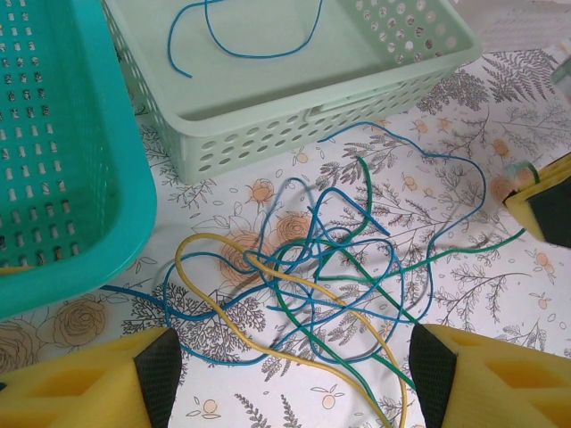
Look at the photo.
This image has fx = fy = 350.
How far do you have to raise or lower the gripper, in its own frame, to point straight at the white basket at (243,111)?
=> 4.0 cm up.
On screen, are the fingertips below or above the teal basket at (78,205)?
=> Below.
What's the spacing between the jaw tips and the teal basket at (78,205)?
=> 19.2 cm.
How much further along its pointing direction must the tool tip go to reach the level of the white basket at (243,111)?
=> 12.1 cm.
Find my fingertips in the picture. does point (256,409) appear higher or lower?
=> Lower.
